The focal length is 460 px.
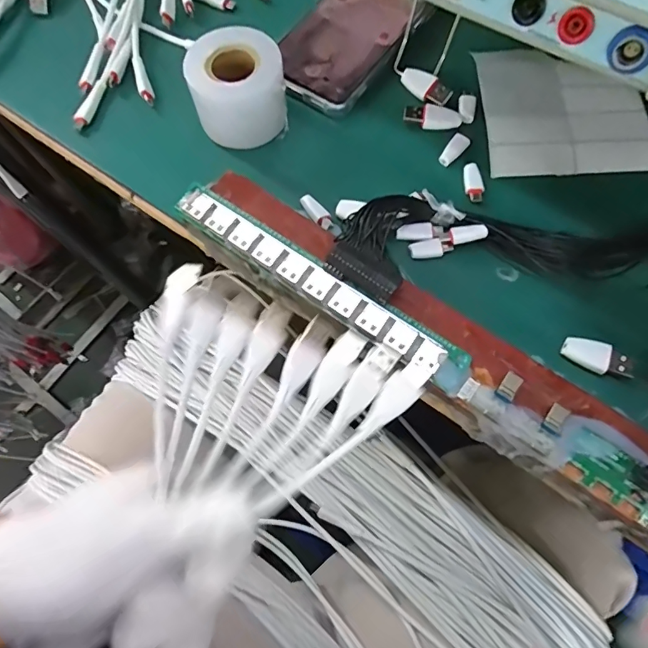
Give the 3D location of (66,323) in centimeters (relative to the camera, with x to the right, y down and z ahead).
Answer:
(-65.6, -0.2, 118.3)

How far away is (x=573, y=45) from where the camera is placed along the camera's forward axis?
202 millimetres

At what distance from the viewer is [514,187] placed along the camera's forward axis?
290 mm

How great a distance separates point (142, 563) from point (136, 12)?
370 millimetres

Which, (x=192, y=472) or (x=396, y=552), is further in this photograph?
(x=396, y=552)

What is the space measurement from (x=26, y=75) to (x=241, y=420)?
0.31 meters

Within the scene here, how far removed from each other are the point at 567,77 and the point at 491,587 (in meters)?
0.35

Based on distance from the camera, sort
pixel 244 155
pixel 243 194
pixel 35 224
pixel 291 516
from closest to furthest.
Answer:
pixel 243 194 → pixel 244 155 → pixel 291 516 → pixel 35 224

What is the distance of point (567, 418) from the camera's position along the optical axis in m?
0.22

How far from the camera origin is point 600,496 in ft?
0.69

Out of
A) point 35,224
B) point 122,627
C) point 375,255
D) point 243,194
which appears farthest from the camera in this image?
point 35,224

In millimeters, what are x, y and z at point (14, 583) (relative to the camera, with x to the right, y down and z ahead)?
(-132, 111, 198)

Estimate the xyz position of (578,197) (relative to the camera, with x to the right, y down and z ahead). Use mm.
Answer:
(158, -78, 287)

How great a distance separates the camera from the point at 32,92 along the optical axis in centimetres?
33.8

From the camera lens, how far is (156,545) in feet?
0.63

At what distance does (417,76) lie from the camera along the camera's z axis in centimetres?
31.5

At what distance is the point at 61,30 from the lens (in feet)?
1.14

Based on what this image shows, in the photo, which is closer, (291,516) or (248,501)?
(248,501)

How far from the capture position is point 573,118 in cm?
30.4

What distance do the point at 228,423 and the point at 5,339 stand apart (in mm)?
675

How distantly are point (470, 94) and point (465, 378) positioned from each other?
7.88 inches

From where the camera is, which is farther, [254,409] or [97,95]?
[97,95]

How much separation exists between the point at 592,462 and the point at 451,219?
0.15 meters
